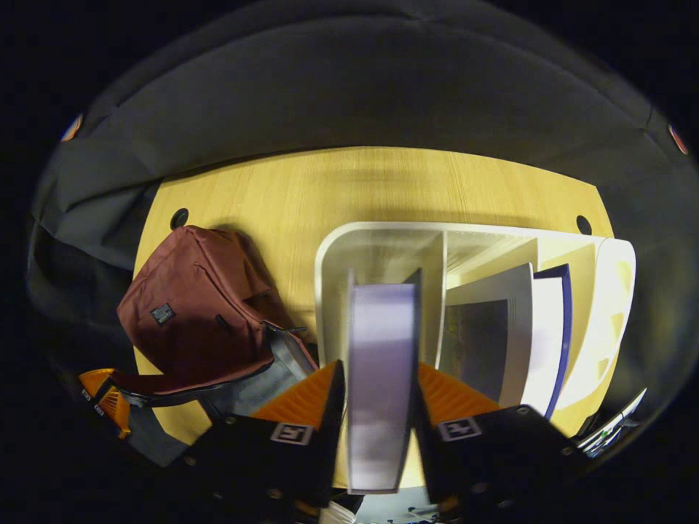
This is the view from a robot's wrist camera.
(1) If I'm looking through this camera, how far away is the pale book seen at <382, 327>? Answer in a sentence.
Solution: I'd estimate 11.1cm.
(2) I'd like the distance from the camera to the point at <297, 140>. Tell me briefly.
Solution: Close to 32.2cm.
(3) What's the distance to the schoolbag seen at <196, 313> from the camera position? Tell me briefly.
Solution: 29.7cm, roughly.
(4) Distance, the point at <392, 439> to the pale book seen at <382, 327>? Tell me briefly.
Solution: Roughly 7.3cm.
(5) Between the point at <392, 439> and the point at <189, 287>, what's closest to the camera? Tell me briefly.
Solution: Looks like the point at <392, 439>.
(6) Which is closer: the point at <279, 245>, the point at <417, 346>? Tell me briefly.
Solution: Closer: the point at <417, 346>
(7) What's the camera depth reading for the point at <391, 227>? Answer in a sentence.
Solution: It's roughly 15.2cm from the lens.
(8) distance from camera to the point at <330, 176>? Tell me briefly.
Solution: About 40.7cm from the camera.
